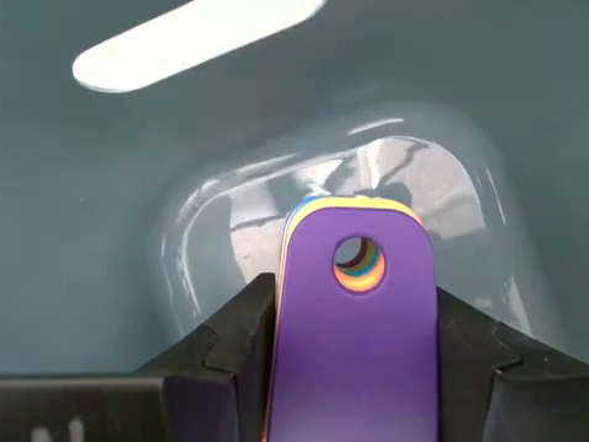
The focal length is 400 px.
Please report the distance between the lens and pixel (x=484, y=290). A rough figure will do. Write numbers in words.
sixteen centimetres
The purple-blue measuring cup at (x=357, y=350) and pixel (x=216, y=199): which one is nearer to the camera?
the purple-blue measuring cup at (x=357, y=350)
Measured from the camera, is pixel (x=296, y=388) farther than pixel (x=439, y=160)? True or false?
false
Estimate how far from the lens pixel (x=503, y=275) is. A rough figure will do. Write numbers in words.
sixteen centimetres
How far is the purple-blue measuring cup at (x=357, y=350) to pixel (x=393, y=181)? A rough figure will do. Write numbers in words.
ten centimetres
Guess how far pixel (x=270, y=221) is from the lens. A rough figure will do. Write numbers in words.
eighteen centimetres
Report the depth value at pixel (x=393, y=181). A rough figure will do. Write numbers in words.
seventeen centimetres
